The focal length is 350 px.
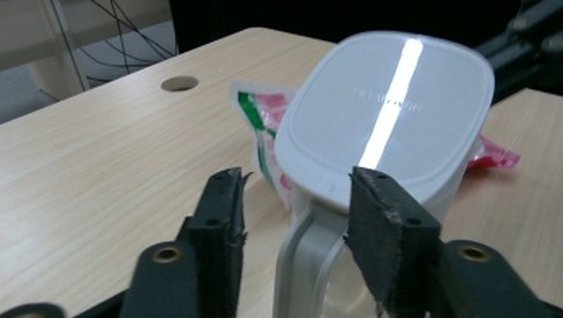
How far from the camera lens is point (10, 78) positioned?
6.584ft

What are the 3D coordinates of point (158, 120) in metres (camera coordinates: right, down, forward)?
(-0.138, -0.042, 0.389)

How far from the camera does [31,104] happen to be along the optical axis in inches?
71.01

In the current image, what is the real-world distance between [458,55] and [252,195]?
0.606 feet

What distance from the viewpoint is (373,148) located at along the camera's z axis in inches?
5.73

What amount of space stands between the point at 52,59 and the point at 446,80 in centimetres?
174.8

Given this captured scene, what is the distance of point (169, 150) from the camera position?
0.34 m

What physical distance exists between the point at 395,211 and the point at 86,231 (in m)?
0.25

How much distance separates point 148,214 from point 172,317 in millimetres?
239

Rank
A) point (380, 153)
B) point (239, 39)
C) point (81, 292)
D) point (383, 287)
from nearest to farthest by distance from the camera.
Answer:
point (383, 287) < point (380, 153) < point (81, 292) < point (239, 39)

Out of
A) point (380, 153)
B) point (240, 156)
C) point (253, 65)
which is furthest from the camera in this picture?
point (253, 65)

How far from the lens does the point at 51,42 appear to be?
4.600 ft

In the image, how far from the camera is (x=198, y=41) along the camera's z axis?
1.48m

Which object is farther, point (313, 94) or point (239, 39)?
point (239, 39)

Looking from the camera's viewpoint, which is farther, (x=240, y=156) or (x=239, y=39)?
(x=239, y=39)

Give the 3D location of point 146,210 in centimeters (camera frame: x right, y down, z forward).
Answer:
(-10.8, 4.1, 27.8)

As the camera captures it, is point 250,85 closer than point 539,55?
No

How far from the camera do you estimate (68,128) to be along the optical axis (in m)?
0.38

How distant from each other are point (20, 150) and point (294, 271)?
0.34 m

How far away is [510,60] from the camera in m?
0.16

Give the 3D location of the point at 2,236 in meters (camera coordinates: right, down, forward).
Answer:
(-0.210, 0.058, 0.254)

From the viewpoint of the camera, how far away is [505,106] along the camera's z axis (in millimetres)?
416

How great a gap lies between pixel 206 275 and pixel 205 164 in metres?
0.26
